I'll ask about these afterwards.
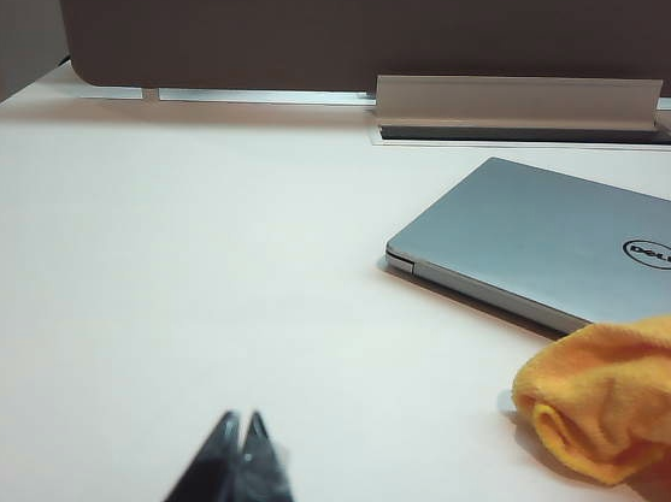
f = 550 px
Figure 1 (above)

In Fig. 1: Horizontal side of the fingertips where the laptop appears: right
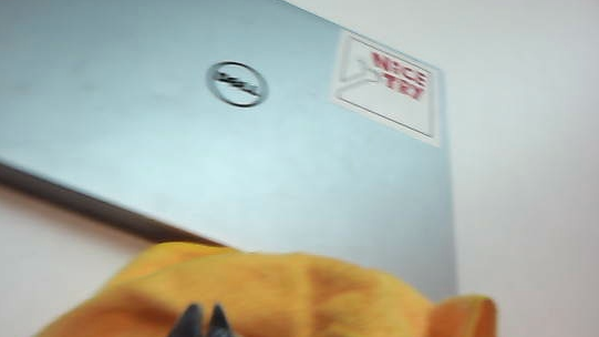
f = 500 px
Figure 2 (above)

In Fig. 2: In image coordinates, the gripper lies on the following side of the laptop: right.
